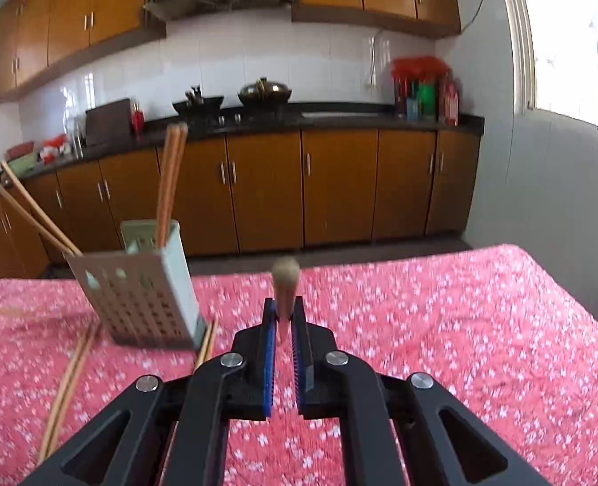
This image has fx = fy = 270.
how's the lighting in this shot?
bright daylight, with the window blown out
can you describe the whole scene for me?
it's a kitchen seen from behind a black two-fingered gripper, over a table covered in a pinkish-red cloth with small white flowers. a pale perforated holder with chopsticks in it stands on the left, with more sticks lying on the cloth. in the background there are brown wooden cabinets, a dark countertop with pans on it, white tiled walls and a bright window on the right.
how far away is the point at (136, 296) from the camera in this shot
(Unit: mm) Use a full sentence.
From the lens, the point at (136, 296) is about 241 mm away.
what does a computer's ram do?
it temporarily holds the data and programs the computer is using so they can be reached quickly.
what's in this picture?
a black gripper is holding a stick-like object over a pink floral tablecloth, with a holder of chopsticks on the table and a kitchen counter behind it.
